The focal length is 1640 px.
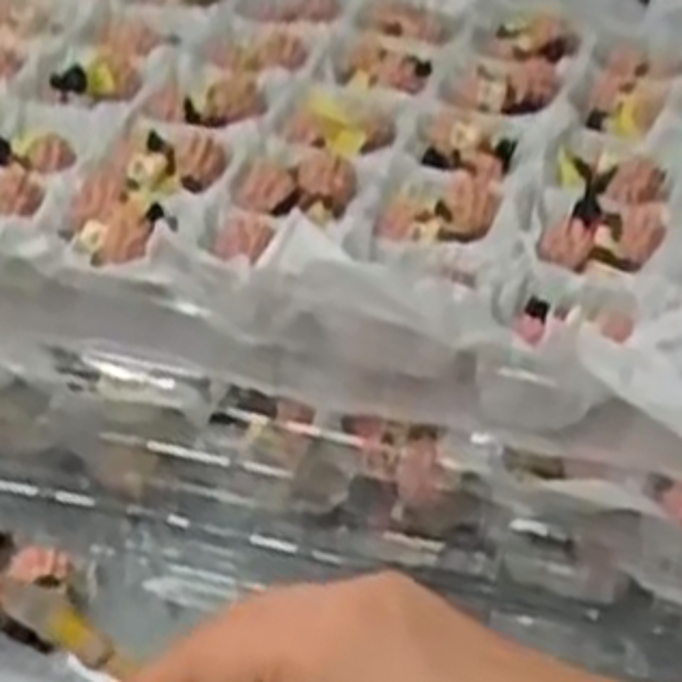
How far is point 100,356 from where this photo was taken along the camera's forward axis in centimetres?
49.5

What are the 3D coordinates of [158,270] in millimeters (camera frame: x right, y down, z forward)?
(-54, -21, 487)

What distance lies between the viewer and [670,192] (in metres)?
0.542

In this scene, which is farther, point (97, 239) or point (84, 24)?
point (84, 24)

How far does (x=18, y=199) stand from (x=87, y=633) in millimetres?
169

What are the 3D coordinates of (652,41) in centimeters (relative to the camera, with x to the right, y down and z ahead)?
(12.5, -11.9, 67.5)

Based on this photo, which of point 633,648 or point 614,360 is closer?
point 614,360

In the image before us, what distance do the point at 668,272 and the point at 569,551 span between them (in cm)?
9.0

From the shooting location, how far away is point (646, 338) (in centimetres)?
45.6

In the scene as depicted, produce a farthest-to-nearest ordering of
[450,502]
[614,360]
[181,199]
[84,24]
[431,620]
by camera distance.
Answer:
[84,24]
[181,199]
[450,502]
[614,360]
[431,620]

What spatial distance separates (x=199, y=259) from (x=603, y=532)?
0.467 ft

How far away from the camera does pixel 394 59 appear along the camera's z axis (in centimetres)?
63.2

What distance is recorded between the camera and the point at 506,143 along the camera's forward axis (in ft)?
1.924

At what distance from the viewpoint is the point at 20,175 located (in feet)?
1.759

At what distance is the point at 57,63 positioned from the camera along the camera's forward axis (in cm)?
61.7

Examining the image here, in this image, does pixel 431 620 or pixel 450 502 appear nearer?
pixel 431 620

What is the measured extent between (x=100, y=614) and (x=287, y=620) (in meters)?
0.157

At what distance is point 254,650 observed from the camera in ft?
1.196

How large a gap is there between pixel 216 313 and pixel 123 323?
3.0cm

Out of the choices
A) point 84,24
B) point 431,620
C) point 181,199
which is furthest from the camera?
point 84,24

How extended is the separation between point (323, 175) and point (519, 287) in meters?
0.086

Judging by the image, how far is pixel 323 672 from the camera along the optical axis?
1.167 feet

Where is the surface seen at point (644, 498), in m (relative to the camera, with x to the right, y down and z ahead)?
(0.085, 0.044, 0.461)
